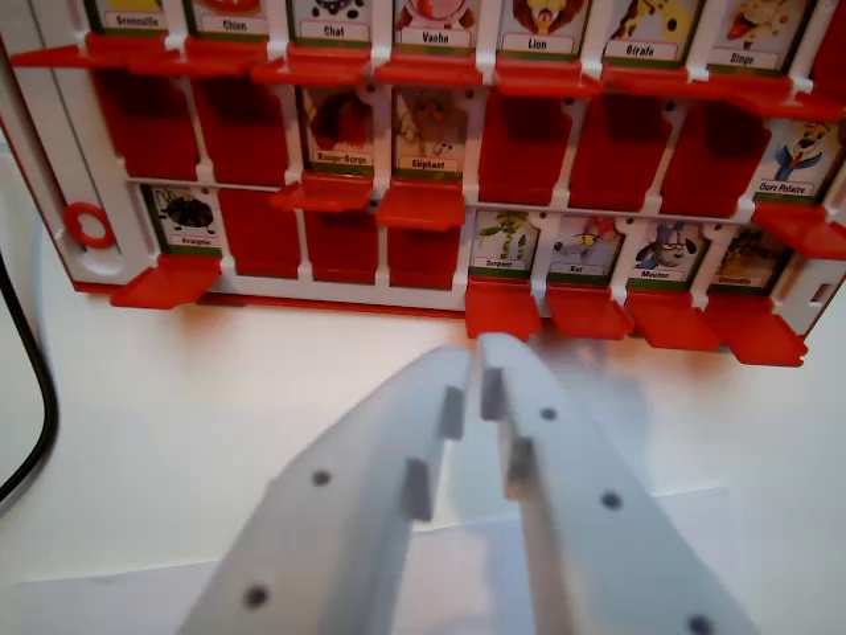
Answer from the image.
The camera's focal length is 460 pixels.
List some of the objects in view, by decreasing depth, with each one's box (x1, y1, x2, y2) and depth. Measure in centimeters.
black cable: [0, 253, 58, 504], 19.2 cm
white paper sheet: [16, 488, 736, 635], 18.3 cm

